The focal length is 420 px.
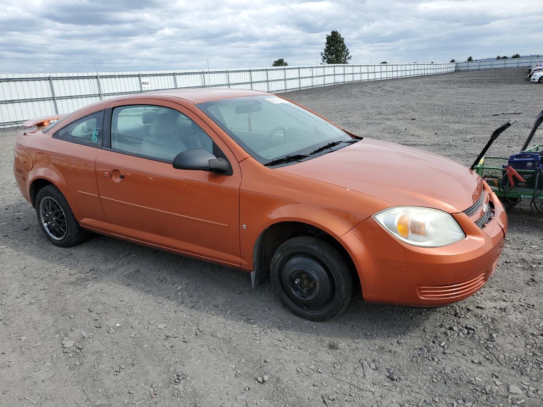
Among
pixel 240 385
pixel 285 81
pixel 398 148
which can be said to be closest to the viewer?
pixel 240 385

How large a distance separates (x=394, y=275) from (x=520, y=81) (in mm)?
36629

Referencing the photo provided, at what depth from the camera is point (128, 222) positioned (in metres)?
3.82

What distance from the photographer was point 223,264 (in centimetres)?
336

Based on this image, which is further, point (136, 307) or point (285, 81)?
point (285, 81)

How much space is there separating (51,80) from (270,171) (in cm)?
1994

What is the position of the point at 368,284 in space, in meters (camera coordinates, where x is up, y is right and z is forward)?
(-0.53, 0.63, 2.70)

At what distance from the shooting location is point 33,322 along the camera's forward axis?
3219 mm

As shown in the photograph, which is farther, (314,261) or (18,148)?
(18,148)

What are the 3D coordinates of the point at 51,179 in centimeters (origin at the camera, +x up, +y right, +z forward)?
(25, -225, 427)

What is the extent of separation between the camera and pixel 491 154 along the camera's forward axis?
8328 millimetres

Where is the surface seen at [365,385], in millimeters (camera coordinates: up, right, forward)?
(-1068, 554, 2447)

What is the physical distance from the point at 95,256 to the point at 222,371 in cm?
236

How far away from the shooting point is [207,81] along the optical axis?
27.8 meters

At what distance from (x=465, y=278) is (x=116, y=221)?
2984mm

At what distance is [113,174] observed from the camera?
373 cm

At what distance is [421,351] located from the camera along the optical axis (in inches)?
107

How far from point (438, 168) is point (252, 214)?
1529mm

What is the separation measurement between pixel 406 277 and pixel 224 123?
1.83 m

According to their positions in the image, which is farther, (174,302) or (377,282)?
(174,302)

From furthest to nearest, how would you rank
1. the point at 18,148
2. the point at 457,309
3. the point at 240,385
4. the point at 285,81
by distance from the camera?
the point at 285,81
the point at 18,148
the point at 457,309
the point at 240,385

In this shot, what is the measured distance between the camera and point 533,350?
2648 millimetres

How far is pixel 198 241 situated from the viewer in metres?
3.41
